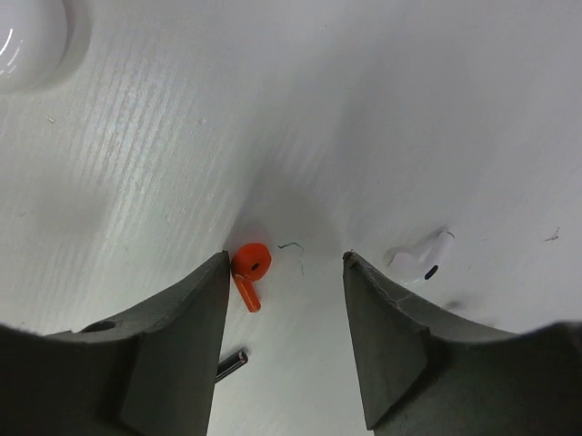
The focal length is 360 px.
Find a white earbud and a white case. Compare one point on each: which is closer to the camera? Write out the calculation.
White earbud: pixel (423, 257), depth ≈ 15.6 cm
White case: pixel (23, 37), depth ≈ 10.5 cm
Compare the depths: 10.5 < 15.6
Answer: white case
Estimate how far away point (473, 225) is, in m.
0.16
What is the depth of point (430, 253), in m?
0.15
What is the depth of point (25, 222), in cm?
13.8
